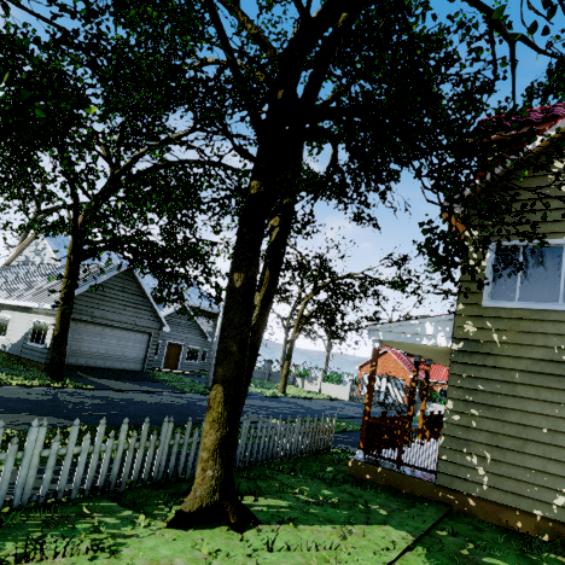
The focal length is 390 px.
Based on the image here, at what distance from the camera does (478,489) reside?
677cm

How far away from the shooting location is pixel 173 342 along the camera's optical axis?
105 feet

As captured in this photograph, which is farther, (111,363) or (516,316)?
(111,363)

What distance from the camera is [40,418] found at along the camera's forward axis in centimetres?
1056

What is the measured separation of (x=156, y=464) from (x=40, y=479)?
1653mm

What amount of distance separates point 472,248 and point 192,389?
18.7 metres

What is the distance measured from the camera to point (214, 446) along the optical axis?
205 inches

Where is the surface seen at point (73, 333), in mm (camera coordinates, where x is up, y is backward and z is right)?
(-2856, -21249, -10969)

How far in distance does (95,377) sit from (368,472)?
56.0 ft

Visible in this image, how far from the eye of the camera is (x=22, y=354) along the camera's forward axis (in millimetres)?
21800

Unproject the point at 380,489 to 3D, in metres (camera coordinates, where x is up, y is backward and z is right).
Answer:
(-4.30, -7.48, 2.04)

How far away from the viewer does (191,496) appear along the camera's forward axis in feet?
16.5

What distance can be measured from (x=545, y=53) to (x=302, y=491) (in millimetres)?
11664

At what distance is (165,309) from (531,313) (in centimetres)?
2882

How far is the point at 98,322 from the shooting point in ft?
73.1

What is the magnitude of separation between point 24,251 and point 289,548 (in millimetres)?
35651

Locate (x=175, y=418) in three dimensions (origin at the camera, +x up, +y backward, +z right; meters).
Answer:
(-4.78, -13.39, -3.67)

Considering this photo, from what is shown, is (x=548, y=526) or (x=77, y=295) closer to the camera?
(x=548, y=526)

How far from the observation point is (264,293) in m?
12.6

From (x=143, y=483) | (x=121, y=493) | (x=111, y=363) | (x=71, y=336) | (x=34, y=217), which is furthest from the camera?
(x=34, y=217)

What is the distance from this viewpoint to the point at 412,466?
7.75 m

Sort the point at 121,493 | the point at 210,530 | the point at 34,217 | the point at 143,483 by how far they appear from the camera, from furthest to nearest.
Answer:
the point at 34,217 → the point at 143,483 → the point at 121,493 → the point at 210,530

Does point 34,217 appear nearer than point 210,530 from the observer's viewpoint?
No
